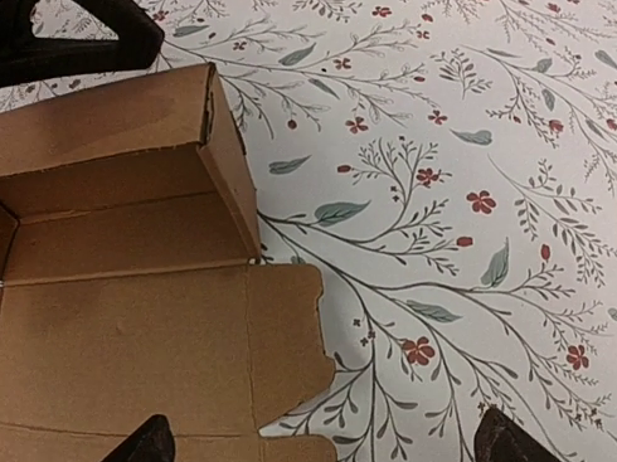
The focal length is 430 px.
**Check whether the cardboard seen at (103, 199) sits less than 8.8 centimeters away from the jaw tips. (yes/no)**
no

